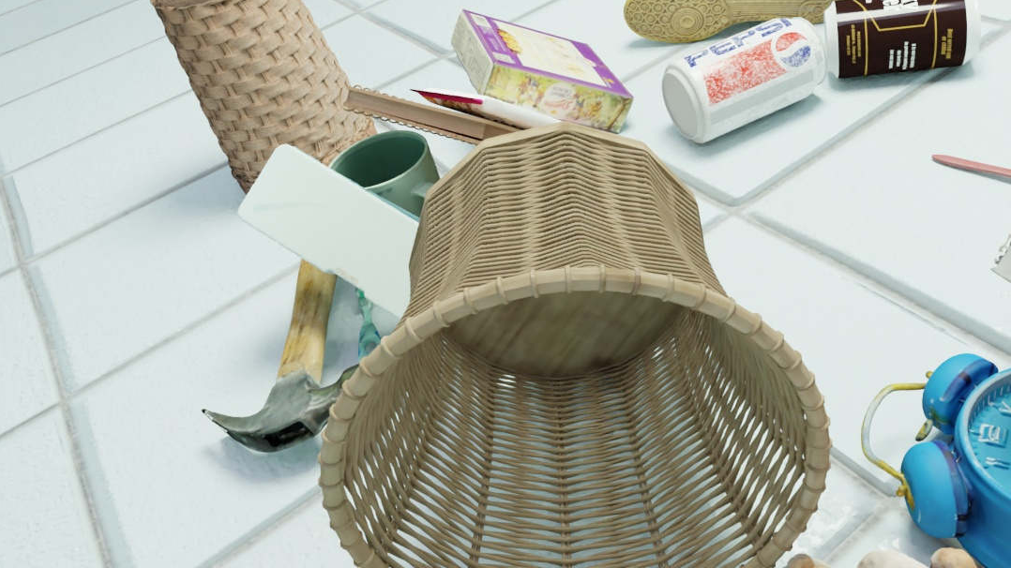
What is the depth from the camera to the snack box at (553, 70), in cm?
84.2
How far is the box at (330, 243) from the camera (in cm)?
61.9
